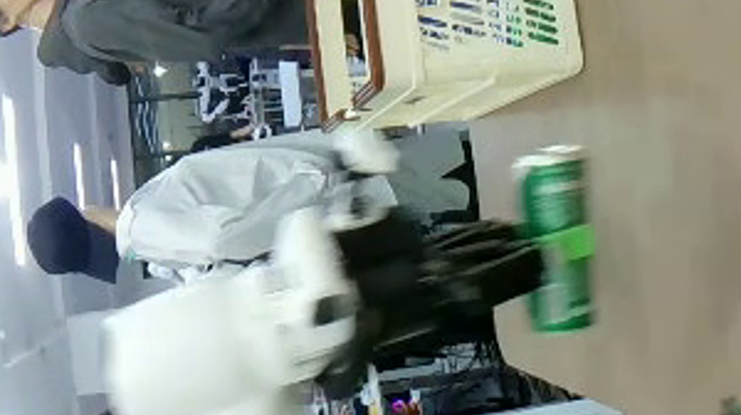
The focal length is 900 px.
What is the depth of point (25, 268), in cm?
451.1
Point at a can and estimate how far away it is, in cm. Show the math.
Pixel: (554, 206)
Edge pixels: (550, 149), (556, 332)
Span in pixels = sqrt((556 - 550)^2 + (332 - 149)^2) = 183 px
Physical span: about 13.6 cm
Depth = focal length * physical span / span in pixels = 900 * 13.6 / 183 = 66.9 cm
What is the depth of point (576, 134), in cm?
87.7
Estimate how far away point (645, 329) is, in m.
0.78
